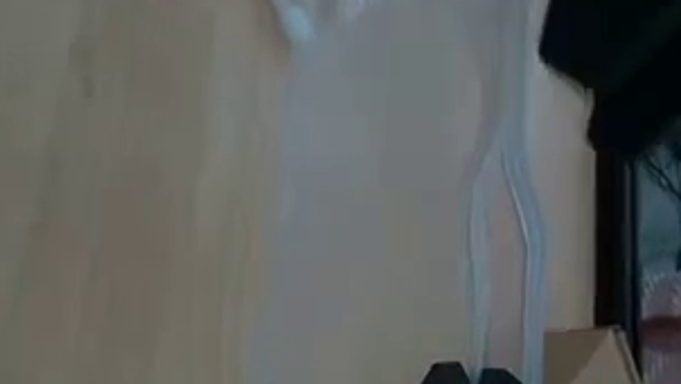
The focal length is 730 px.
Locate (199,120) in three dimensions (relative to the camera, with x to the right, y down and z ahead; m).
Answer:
(-0.046, -0.023, 0.249)

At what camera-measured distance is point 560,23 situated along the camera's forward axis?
111 millimetres

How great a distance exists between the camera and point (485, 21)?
379mm

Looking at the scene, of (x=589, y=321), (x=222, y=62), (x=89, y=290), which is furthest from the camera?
(x=589, y=321)

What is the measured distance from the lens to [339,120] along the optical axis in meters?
0.294

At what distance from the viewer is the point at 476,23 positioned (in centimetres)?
37.4

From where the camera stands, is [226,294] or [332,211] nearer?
[226,294]

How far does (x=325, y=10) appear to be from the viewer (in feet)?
0.986

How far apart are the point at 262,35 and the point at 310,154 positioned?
46mm

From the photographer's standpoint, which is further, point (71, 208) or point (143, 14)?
point (143, 14)

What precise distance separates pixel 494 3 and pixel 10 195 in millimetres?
270

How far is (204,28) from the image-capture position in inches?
10.17

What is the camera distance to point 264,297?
0.252 m

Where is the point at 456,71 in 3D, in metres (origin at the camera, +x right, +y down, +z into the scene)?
(0.056, -0.057, 0.354)

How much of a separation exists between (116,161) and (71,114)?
0.018 m

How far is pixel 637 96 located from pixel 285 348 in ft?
0.503

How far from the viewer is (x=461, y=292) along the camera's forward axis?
32.5cm

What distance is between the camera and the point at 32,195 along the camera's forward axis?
208mm

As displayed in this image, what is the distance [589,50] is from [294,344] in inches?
6.88

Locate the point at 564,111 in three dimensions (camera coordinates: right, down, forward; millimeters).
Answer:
(129, -45, 420)

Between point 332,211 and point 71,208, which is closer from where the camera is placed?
point 71,208

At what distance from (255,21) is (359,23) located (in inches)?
2.16

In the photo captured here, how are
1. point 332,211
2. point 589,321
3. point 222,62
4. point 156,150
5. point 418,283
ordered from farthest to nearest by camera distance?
point 589,321 → point 418,283 → point 332,211 → point 222,62 → point 156,150
